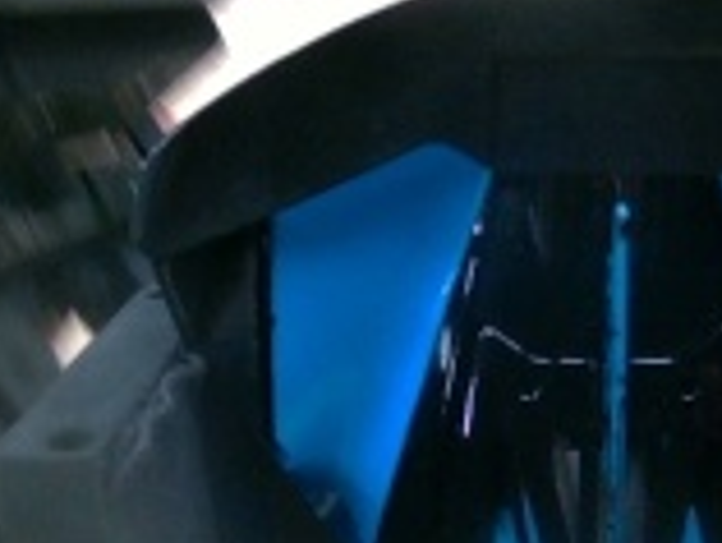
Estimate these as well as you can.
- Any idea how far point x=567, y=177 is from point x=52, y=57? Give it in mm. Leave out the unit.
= 91
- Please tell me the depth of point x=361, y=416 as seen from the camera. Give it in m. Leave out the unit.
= 0.080
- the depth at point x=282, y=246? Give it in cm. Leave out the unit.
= 7.8
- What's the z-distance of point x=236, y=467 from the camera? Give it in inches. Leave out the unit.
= 3.3
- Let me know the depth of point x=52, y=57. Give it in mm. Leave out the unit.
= 142
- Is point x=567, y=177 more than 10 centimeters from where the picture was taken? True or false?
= false
